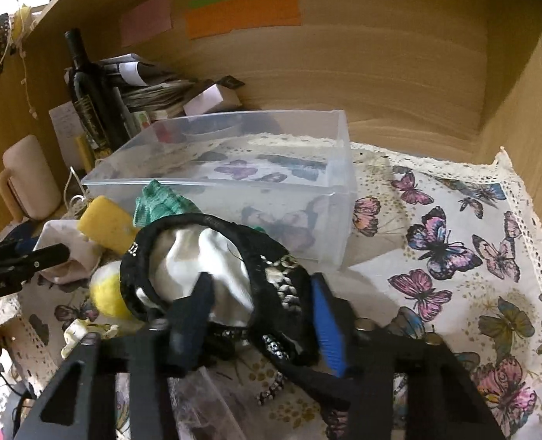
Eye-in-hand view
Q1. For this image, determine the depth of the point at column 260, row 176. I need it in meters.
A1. Around 0.293 meters.

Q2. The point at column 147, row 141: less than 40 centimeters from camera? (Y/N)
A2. Y.

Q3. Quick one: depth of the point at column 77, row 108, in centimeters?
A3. 25.1 centimeters or so.

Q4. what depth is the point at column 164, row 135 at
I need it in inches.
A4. About 12.5 inches from the camera.

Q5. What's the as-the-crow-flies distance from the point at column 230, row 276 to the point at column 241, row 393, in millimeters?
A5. Best guess: 76 millimeters.

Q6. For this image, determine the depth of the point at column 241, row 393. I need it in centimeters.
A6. The point at column 241, row 393 sits about 11.4 centimeters away.

